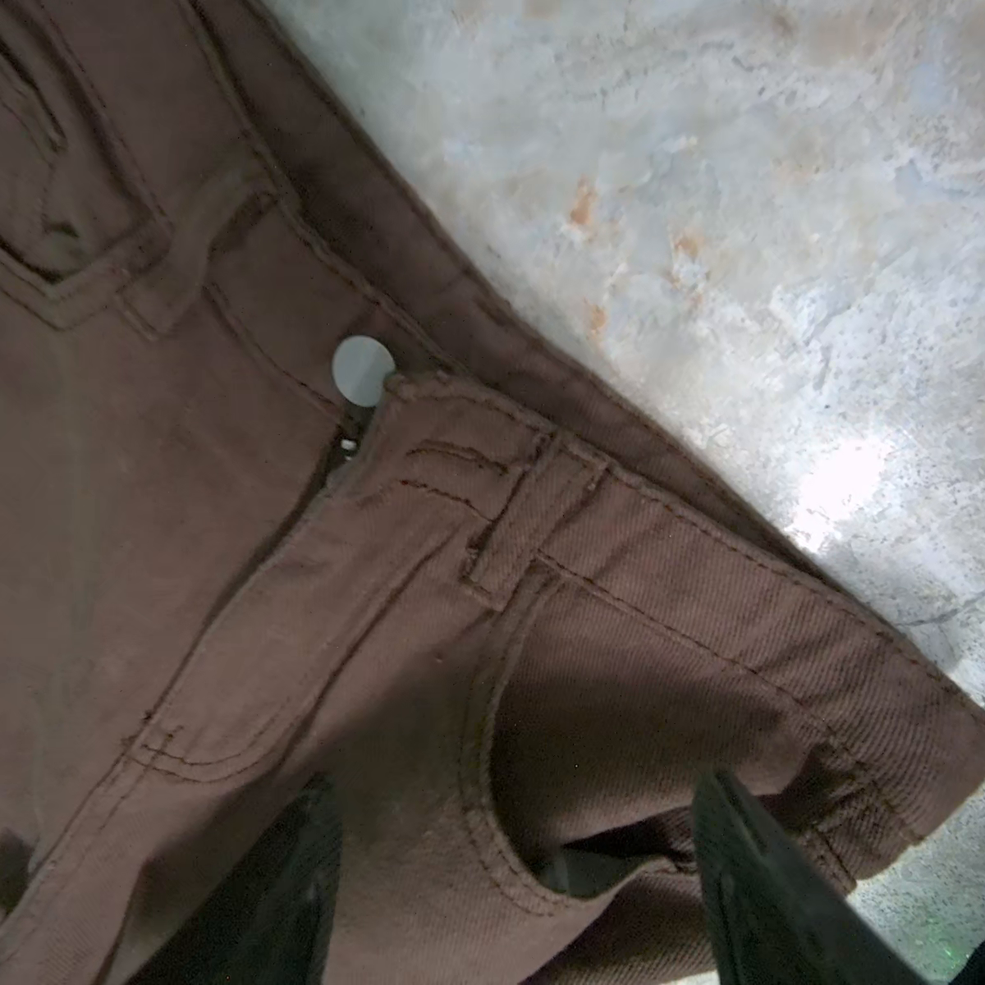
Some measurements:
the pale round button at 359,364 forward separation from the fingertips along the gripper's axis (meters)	0.086
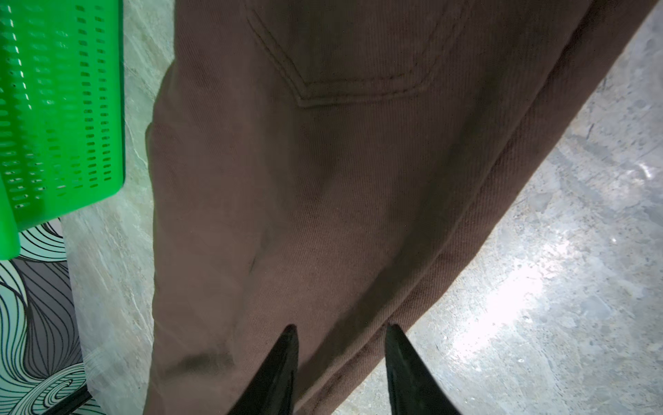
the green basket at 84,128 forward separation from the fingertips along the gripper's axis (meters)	0.154
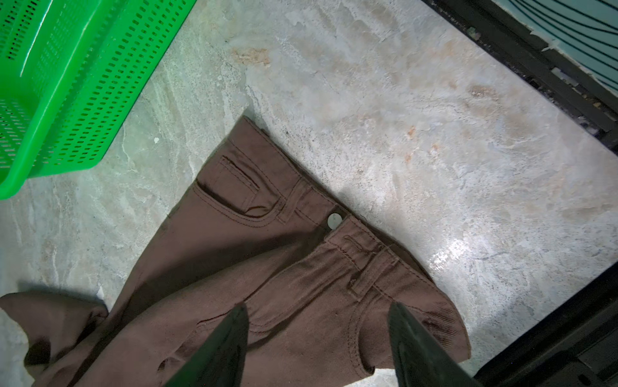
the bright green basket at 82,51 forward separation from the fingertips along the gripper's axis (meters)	0.169
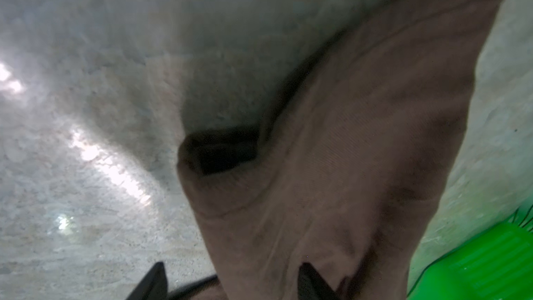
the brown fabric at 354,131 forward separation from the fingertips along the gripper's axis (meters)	0.039
